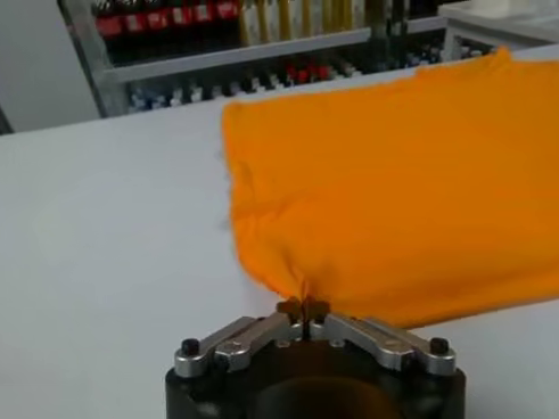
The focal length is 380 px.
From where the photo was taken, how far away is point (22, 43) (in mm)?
1605

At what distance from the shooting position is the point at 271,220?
0.321 metres

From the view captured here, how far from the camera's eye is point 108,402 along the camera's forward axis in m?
0.211

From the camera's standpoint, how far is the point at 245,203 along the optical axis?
0.345 metres

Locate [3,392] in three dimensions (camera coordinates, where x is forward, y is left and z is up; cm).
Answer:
(22.3, 16.7, -11.1)

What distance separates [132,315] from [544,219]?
31.9 cm

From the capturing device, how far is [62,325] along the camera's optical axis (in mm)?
262

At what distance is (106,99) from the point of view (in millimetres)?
1196

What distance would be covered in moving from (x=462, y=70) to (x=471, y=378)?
519 millimetres

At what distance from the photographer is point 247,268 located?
283 mm

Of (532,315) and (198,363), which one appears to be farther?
(532,315)

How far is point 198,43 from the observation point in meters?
1.220

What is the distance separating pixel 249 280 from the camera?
0.278 m

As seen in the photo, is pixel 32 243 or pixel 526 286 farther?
pixel 32 243

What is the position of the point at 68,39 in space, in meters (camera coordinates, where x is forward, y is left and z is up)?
(1.626, 0.913, 0.737)

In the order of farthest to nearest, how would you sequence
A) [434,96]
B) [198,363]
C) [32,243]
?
[434,96]
[32,243]
[198,363]

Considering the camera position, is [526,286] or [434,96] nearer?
[526,286]

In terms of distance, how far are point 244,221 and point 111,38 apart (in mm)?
1107

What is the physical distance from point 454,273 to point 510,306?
38 millimetres

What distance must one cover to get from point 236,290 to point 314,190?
12.9cm

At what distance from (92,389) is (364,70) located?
4.624 ft

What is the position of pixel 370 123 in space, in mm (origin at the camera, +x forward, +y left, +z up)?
(462, -112, 105)

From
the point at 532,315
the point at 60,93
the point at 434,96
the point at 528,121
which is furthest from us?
the point at 60,93
